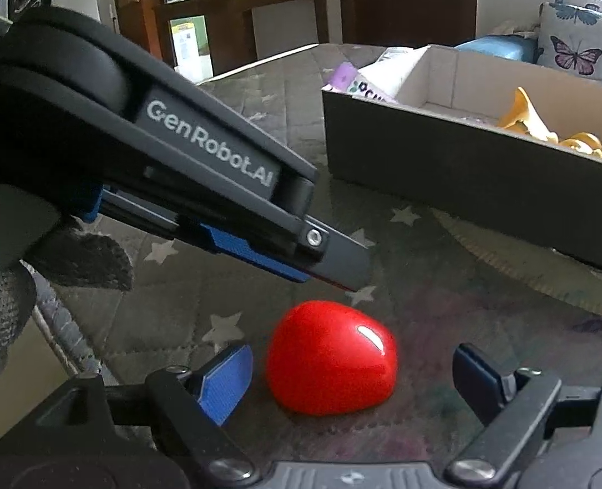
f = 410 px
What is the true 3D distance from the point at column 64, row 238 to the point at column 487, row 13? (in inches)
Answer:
85.3
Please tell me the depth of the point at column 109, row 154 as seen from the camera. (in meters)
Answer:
0.079
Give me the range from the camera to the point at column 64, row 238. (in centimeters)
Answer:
10.5
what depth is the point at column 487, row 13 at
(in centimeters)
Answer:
166.3
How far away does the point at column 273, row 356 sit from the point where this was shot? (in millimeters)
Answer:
165
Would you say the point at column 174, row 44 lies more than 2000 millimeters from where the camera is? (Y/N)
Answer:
Y
